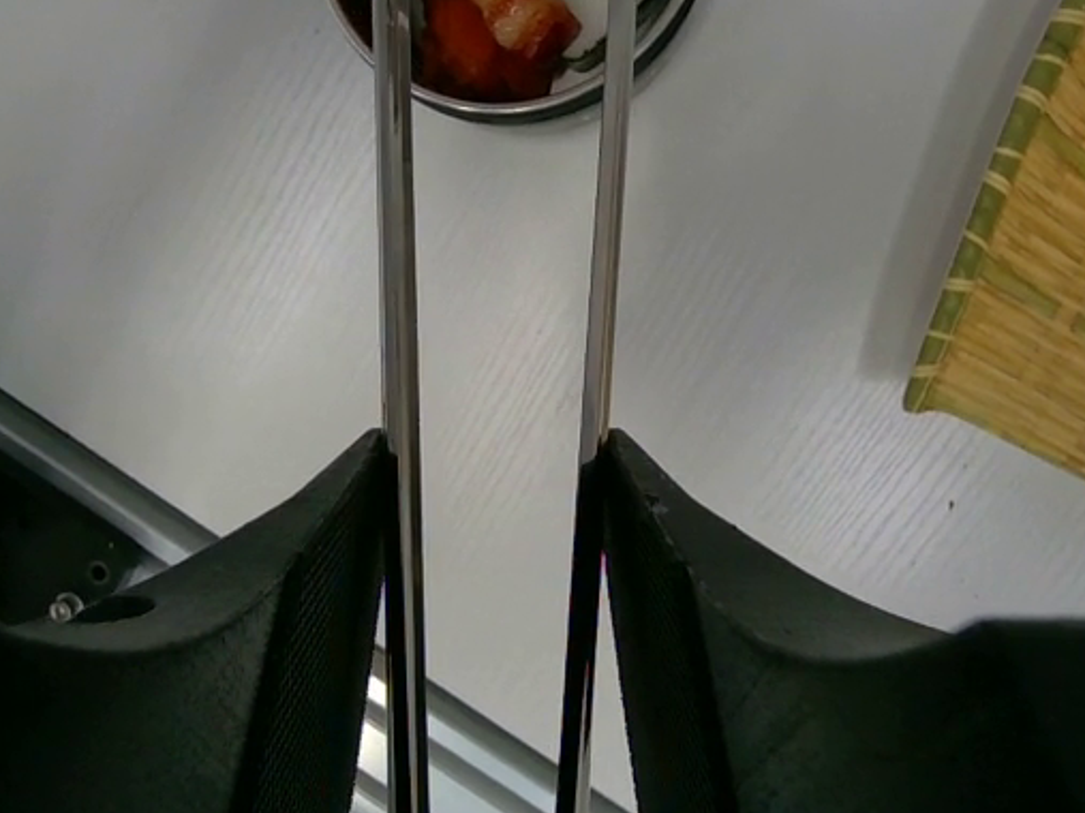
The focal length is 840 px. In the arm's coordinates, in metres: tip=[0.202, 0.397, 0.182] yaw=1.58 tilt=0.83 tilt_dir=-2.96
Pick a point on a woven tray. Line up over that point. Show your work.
Woven tray: at (1073, 360)
Where the gripper would land: (579, 356)
Offset right in the image ~ 0.158 m
Offset up in the image ~ 0.006 m
Image right, in the arm's axes = (cos(yaw), sin(yaw)) = (cos(1.58), sin(1.58)) = (-0.009, 1.000)
Image up, in the arm's axes = (-sin(yaw), cos(yaw)) = (-1.000, -0.009)
Move = offset right * image right + offset up * image up = 0.158 * (-0.009, 1.000) + 0.006 * (-1.000, -0.009) = (-0.007, 0.158) m
Goal = tip + move = (0.202, 0.397) + (-0.007, 0.158) = (0.195, 0.555) m
Length of the move = sqrt((-0.007)**2 + 0.158**2) = 0.158 m
Lined up already (within 0.02 m)? 0.158 >= 0.02, so no
